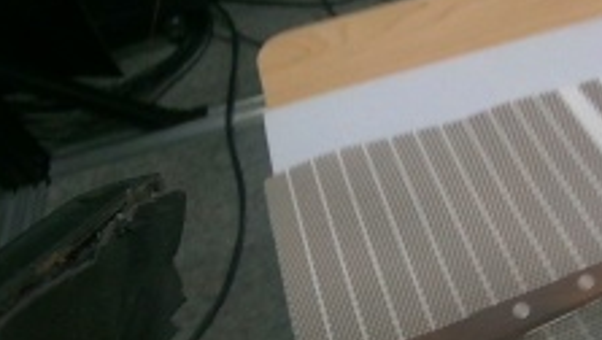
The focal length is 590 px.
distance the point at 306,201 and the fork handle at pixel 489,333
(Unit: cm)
~10.3 cm
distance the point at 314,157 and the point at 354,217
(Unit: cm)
~4.2 cm
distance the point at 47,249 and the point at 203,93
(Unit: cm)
~127.9 cm
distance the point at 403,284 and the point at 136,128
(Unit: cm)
~111.5 cm
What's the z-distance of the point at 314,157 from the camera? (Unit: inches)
11.1 in, roughly.
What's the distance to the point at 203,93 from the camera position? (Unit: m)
Estimated at 1.326 m.
